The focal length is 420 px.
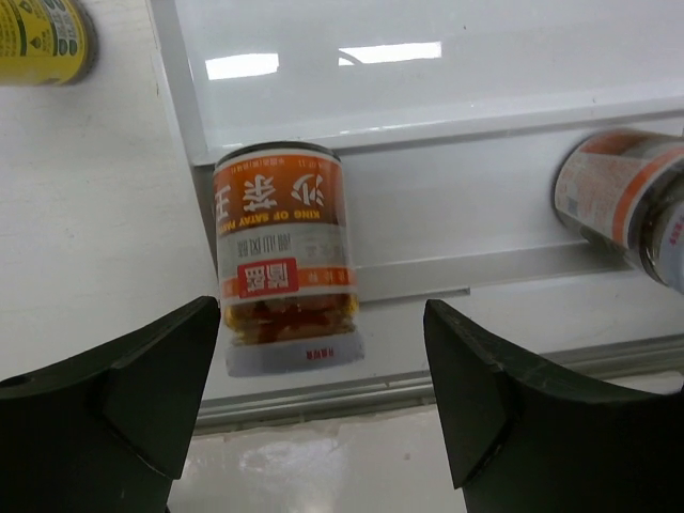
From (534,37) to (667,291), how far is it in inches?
7.97

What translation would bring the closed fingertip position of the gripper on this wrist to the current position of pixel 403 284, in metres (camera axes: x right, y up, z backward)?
(0.046, 0.003, -0.097)

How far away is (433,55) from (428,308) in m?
0.135

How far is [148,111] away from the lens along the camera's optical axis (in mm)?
213

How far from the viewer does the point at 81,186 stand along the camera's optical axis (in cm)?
22.6

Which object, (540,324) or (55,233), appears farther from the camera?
(540,324)

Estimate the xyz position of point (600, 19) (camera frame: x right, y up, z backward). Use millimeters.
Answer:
(132, 119, -205)

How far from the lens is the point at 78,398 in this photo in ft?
0.235

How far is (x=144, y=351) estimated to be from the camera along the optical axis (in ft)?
0.313

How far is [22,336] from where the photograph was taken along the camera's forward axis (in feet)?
0.861

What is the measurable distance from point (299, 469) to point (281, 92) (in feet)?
0.897

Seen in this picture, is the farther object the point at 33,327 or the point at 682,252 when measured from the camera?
the point at 33,327

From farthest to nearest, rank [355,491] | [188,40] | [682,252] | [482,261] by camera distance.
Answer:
1. [355,491]
2. [482,261]
3. [188,40]
4. [682,252]

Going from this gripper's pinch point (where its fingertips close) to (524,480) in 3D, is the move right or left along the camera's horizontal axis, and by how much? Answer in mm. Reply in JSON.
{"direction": "right", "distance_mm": 37}

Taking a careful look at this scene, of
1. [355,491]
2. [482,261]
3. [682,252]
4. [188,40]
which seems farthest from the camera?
[355,491]

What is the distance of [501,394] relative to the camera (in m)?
0.078

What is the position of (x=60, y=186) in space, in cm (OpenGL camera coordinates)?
(-14.8, 4.0, -22.5)

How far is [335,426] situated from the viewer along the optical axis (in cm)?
31.0

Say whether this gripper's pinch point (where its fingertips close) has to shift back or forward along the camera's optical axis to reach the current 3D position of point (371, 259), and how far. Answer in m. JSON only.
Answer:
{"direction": "forward", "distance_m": 0.102}

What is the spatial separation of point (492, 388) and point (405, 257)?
173 mm

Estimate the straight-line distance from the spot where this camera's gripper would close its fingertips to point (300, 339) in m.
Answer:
0.016

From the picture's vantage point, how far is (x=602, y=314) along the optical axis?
0.291 meters

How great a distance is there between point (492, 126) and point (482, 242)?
0.067 metres

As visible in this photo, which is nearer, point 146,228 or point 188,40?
point 188,40

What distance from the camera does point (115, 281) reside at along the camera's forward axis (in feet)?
0.824

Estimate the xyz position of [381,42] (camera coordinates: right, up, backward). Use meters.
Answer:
(0.023, 0.106, -0.202)

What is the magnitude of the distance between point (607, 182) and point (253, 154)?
16.1cm
